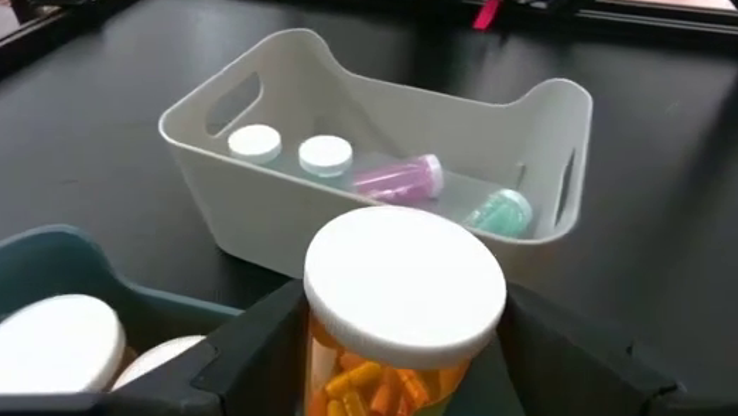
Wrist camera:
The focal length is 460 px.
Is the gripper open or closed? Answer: Closed around a bottle.
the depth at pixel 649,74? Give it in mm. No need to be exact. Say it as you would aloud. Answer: Four hundred thirty-five millimetres.
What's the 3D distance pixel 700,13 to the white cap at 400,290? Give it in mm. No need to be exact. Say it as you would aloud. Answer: Five hundred eighty-five millimetres.
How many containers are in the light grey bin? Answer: There are four containers in the light grey bin.
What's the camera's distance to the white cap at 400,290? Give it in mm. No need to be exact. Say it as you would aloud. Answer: Ninety-one millimetres.
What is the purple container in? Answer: The purple container is in the light grey bin.
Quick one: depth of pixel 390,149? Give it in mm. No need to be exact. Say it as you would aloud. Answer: Three hundred twenty-four millimetres.
